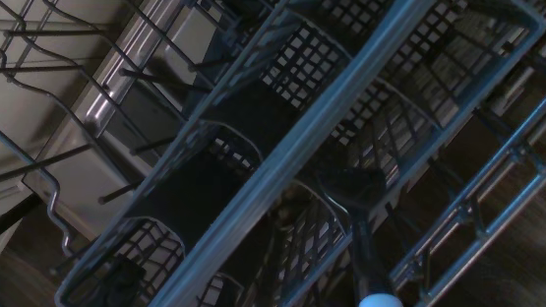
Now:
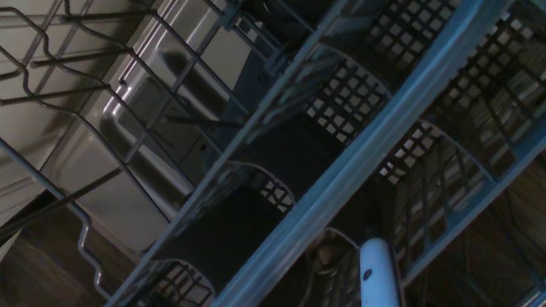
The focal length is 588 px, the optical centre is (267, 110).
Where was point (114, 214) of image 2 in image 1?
[98, 215]
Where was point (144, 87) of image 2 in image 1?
[126, 90]
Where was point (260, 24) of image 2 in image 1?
[220, 1]
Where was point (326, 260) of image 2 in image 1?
[285, 217]
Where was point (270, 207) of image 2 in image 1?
[228, 170]
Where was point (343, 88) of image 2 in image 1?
[299, 56]
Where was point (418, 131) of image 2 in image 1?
[366, 95]
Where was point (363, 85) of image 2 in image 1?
[316, 53]
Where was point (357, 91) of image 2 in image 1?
[310, 59]
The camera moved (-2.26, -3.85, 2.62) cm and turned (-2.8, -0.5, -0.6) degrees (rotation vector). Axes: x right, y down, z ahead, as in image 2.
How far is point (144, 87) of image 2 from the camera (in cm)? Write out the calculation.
Match in image 1: (126, 90)
Lens distortion: small
Without the rotation = (126, 90) rotated by (2.8, 0.5, 0.6) degrees = (131, 60)
Parallax in y = 60 - 87 = -27 px
Pixels from centre = 60 - 110 = -50 px
Depth = (focal length × move down - pixels from centre × move ahead) / parallax = (588 × (-3.85) - (-50) × 2.62) / (-27) = (-2263.8 - (-131)) / (-27) = -2132.8 / (-27) = 79.0 cm
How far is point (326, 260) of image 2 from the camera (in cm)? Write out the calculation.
Match in image 1: (285, 217)
Lens distortion: small
Without the rotation = (285, 217) rotated by (2.8, 0.5, 0.6) degrees = (289, 188)
Parallax in y = 188 - 260 = -72 px
Pixels from centre = 188 - 110 = 78 px
Depth = (focal length × move down - pixels from centre × move ahead) / parallax = (588 × (-3.85) - 78 × 2.62) / (-72) = (-2263.8 - 204.36) / (-72) = -2468.16 / (-72) = 34.3 cm
